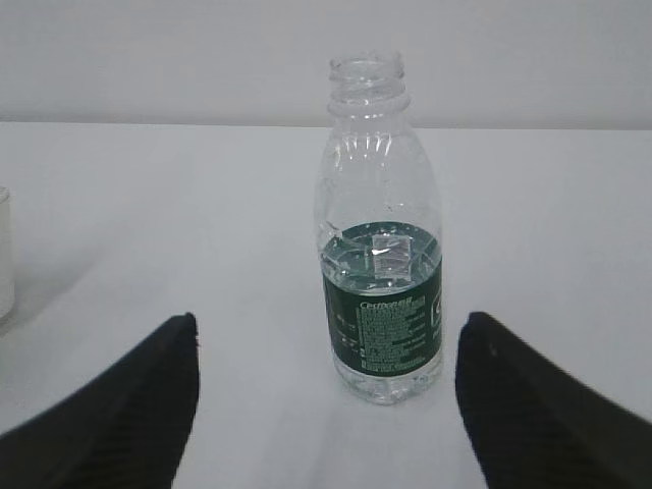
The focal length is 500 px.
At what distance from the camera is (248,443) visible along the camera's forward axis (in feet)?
0.830

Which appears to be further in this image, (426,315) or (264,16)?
(264,16)

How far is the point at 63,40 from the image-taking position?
600mm

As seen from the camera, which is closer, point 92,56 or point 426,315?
point 426,315

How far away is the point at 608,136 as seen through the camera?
0.481m

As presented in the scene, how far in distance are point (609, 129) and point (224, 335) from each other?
44.0 cm

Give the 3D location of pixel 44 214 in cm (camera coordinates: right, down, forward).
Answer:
(-26.0, -1.1, 46.1)

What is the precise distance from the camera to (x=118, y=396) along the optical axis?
0.263ft

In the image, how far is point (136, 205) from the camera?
459 mm

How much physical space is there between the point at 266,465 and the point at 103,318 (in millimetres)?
165

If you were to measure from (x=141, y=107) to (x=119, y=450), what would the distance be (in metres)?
0.620

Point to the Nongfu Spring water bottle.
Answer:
(383, 224)

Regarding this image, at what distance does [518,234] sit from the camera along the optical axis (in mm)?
371

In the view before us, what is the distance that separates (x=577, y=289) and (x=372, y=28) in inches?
13.01

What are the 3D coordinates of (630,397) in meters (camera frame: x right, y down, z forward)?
(0.150, 0.086, 0.252)

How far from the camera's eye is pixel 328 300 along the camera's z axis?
24.1cm

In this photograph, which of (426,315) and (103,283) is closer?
(426,315)

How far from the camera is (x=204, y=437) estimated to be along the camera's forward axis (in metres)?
0.258
